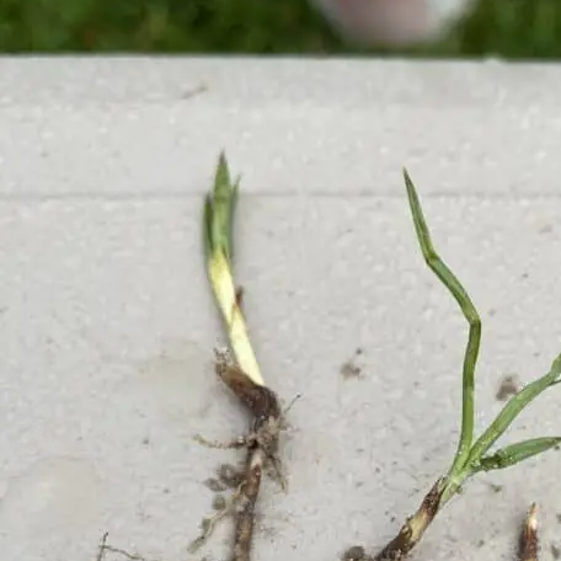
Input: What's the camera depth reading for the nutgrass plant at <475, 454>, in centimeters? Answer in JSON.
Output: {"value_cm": 33.1}
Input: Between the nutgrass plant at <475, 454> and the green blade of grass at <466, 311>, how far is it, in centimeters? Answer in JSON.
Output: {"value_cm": 2.9}
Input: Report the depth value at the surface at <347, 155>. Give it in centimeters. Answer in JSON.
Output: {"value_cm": 37.5}
